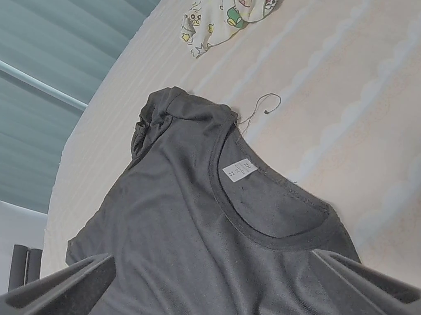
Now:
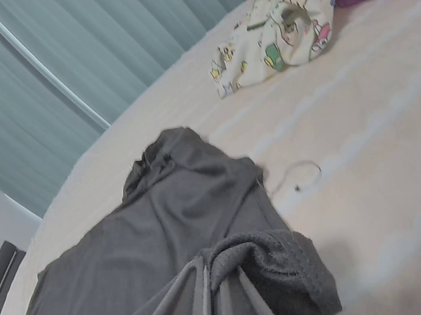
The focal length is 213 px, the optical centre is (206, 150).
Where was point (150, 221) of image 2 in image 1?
[163, 165]
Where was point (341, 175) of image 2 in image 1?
[292, 99]
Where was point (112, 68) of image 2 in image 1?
[76, 48]
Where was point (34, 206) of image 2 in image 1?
[34, 204]
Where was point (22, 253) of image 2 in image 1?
[36, 249]
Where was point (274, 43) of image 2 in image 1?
[234, 6]
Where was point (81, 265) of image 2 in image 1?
[110, 223]
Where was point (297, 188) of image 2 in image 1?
[265, 112]
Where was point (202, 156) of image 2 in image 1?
[193, 106]
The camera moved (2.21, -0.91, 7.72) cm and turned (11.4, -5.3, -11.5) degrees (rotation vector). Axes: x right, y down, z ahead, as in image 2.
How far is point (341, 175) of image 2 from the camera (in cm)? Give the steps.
Match in image 1: (292, 99)
Lens distortion: too large to triangulate
Estimated depth ≈ 13.8 cm
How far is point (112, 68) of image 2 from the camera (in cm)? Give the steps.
Match in image 1: (76, 48)
Lens distortion: too large to triangulate
Estimated depth ≈ 144.0 cm
